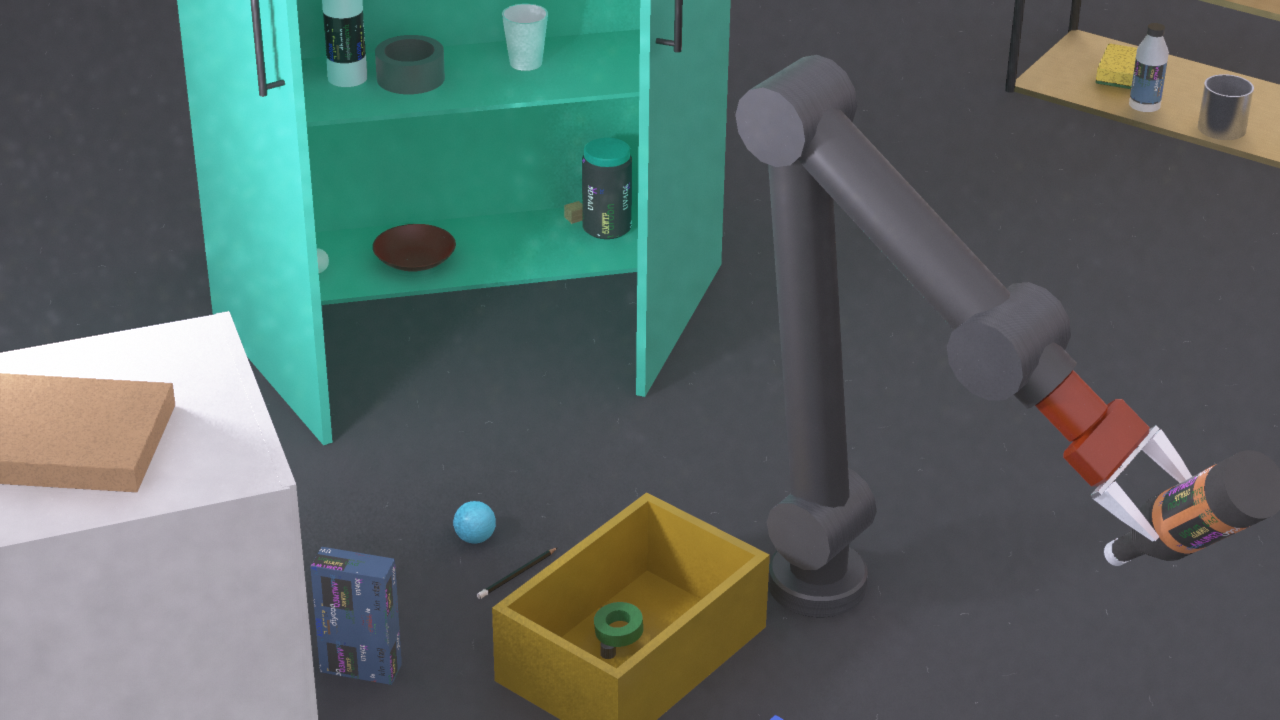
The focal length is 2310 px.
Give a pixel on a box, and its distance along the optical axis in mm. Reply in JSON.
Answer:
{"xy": [356, 615], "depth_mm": 2827}

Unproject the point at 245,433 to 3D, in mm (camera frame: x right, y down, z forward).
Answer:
(-389, 73, 2277)

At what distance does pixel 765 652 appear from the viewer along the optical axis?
9.635 feet

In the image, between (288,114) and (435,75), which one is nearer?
(288,114)

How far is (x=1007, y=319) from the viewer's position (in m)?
2.557

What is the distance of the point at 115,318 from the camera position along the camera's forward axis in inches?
140.03

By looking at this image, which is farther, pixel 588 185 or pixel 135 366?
pixel 588 185

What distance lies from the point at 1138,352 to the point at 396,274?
3.807 ft

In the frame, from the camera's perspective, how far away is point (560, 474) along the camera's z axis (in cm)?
324.1

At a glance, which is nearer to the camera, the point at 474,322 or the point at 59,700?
the point at 59,700

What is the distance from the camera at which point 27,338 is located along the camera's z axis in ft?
11.513

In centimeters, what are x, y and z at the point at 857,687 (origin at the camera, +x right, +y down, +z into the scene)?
(27.2, 41.0, 288.4)

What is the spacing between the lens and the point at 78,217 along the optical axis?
3804mm

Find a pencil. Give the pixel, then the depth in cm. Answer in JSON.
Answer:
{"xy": [515, 573], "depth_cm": 305.0}

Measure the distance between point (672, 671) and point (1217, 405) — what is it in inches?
41.05

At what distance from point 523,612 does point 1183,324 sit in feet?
4.175

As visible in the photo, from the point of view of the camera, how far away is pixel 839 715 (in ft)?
9.325

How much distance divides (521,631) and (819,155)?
682 millimetres

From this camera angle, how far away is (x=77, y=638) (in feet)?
7.265
